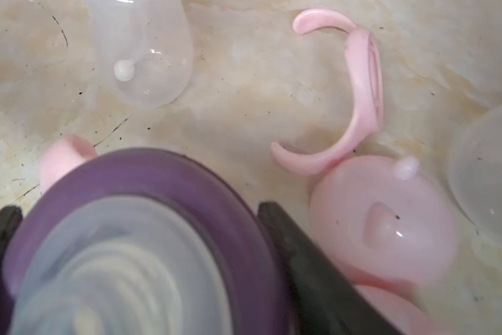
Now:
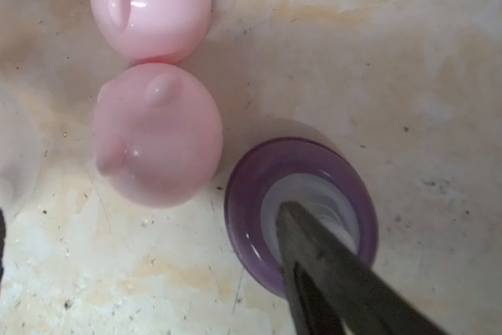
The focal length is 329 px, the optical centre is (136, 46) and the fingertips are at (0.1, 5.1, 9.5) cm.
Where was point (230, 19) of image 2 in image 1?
[457, 276]
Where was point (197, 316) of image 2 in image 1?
out of view
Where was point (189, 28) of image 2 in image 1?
[442, 278]
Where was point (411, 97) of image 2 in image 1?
out of view
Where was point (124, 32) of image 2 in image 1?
[375, 250]
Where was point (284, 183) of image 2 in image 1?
out of view
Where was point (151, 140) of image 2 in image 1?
out of view
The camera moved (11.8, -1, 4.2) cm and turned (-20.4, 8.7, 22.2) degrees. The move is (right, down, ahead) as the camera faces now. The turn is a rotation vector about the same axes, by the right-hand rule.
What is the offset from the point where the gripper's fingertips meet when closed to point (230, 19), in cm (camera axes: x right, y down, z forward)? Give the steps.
Same point in image 1: (457, 276)
Lens distortion: small
Without the rotation = (457, 276) rotated by (20.4, -8.7, -22.2) degrees = (377, 22)
Disparity in x = 377 − 230 = 147 px
Pixels from centre = 377 − 136 = 241 px
Depth = (focal length × move right − pixels from centre × move ahead) ÷ disparity = (329 × 11.8 − 241 × 4.2) ÷ 147 = (3882.2 − 1012.2) ÷ 147 = 2870 ÷ 147 = 19.5 cm
Right of the camera = (x − centre x) × depth ÷ focal length = (230 − 136) × 19.5 ÷ 329 = 5.6 cm
Down from the camera = (y − centre y) × depth ÷ focal length = (19 − 46) × 19.5 ÷ 329 = -1.6 cm
From the fingertips = (right, down, depth) − fingertips = (5.6, -1.6, 19.5) − (0.1, 5.1, 9.5) = (5.5, -6.7, 10.0) cm
Would closing now pinch that exact spot? no
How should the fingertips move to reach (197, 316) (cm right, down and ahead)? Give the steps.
Same point in image 1: out of view, so can't triangulate
Depth by eye ≈ 16.2 cm
Right of the camera ≈ 3.0 cm
Down from the camera ≈ 12.4 cm
From the fingertips = (right, down, depth) − fingertips = (3.0, 12.4, 16.2) − (0.1, 5.1, 9.5) = (2.9, 7.3, 6.7) cm
Would closing now pinch that exact spot? no
